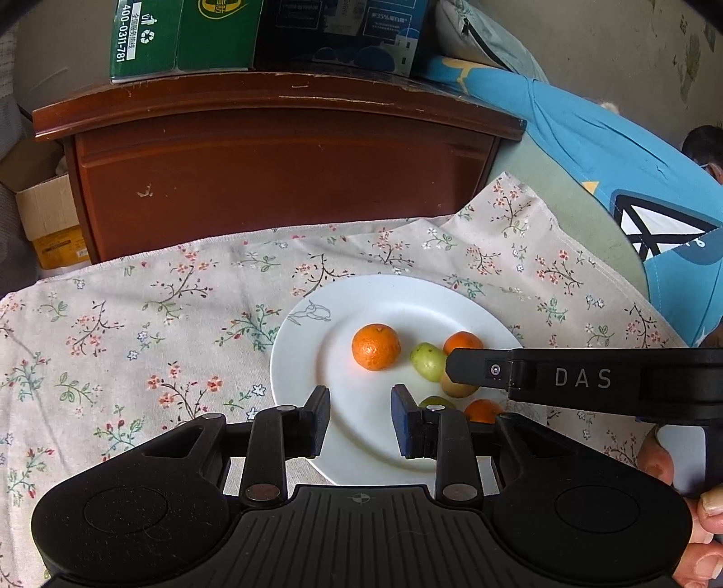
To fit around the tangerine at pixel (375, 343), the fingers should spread 33mm.
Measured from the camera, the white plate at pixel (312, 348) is 229mm away.
